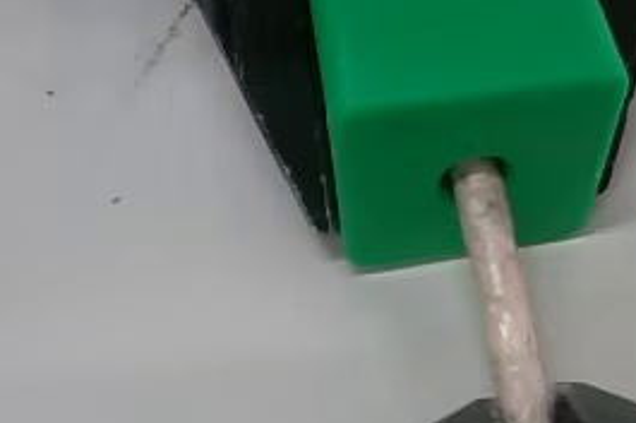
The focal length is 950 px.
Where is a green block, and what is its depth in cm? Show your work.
Pixel: (459, 25)
Edge pixels: (324, 87), (614, 47)
Size in the image = √((614 - 324)² + (87 - 47)²) = 293 px
Real size ≈ 2.8 cm
Depth = focal length · real size / size in the image = 950 · 2.8 / 293 = 9.1 cm
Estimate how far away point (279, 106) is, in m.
0.101
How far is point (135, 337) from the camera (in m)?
0.109
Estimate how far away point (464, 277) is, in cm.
11.2
